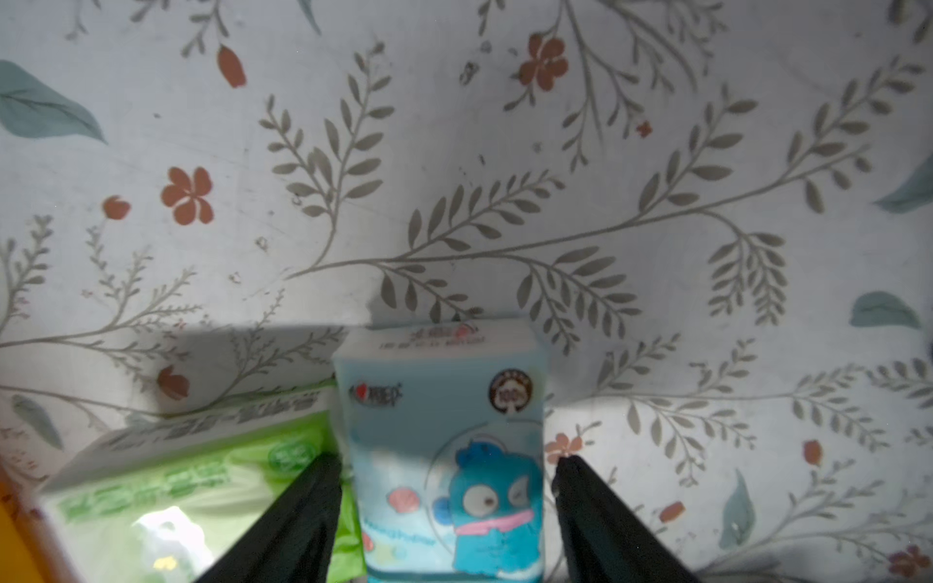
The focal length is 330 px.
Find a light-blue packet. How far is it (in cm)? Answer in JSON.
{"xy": [439, 403], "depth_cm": 7.8}
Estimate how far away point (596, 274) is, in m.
0.104
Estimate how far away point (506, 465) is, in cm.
8.2
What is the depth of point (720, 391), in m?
0.113
